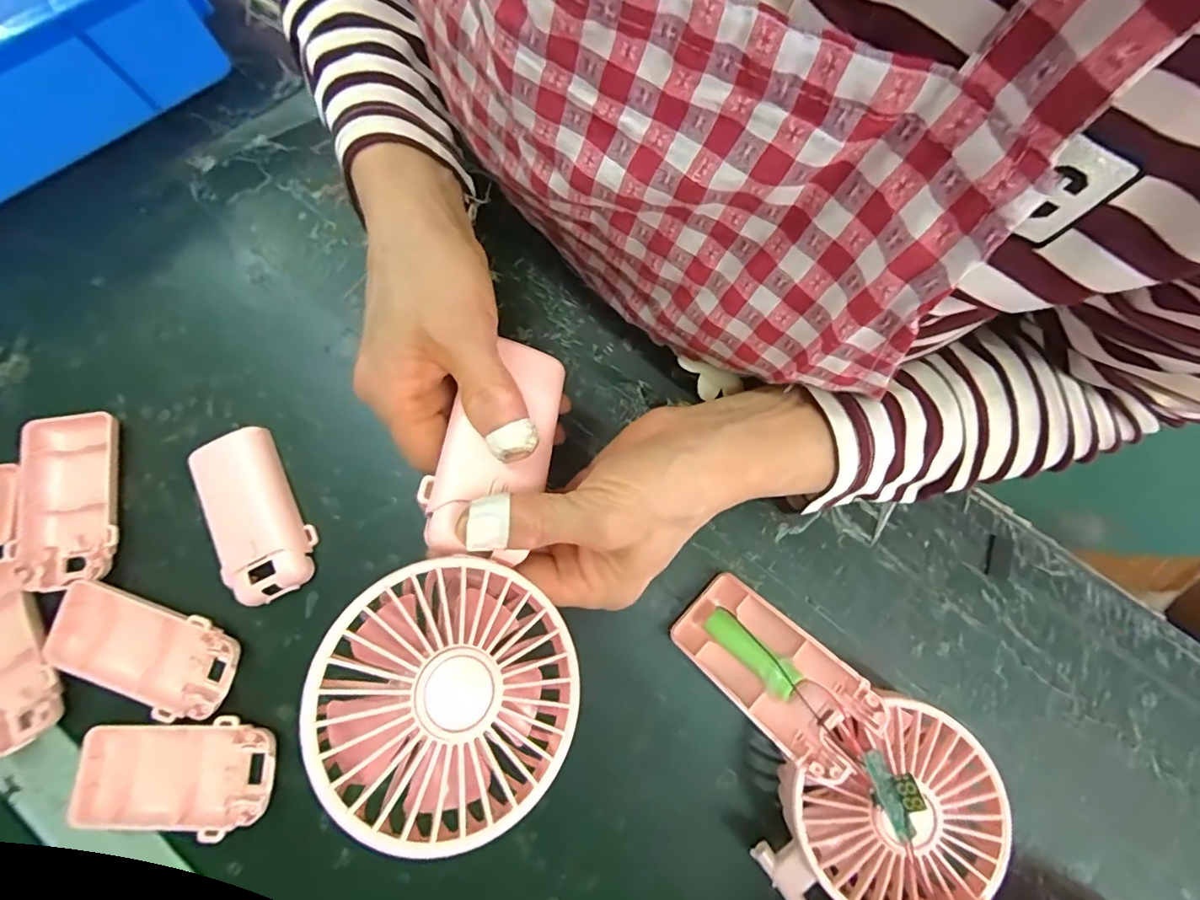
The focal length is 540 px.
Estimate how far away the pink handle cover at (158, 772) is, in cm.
26.9
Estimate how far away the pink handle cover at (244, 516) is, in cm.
29.7
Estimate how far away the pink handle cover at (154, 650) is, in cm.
28.0
